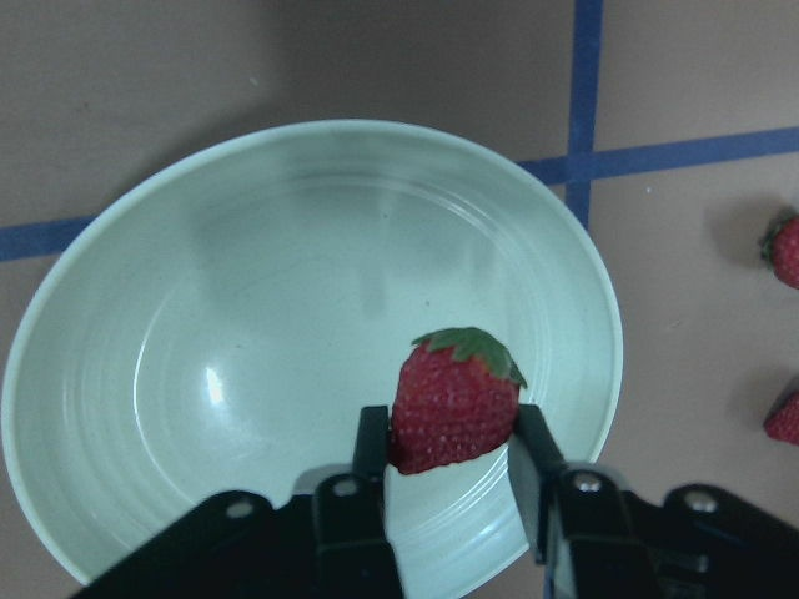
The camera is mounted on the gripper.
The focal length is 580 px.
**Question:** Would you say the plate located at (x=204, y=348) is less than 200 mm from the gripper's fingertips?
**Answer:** Yes

